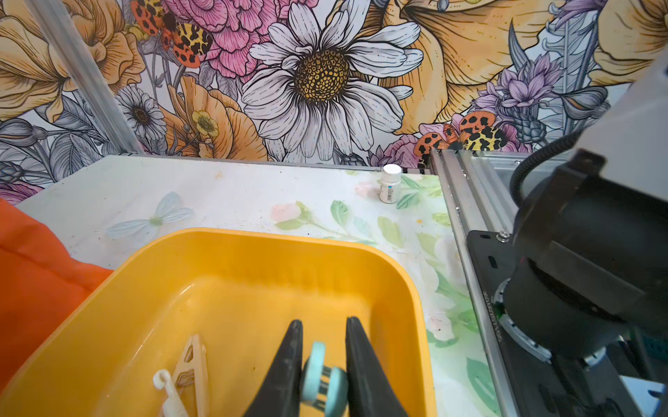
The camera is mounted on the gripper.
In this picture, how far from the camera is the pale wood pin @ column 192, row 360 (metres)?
0.187
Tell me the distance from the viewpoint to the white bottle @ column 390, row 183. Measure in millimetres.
330
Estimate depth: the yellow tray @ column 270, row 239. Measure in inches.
8.6
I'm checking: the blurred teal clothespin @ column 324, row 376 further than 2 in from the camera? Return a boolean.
True
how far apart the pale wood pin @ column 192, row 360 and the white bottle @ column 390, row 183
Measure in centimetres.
28.2
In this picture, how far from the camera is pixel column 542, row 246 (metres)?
0.131
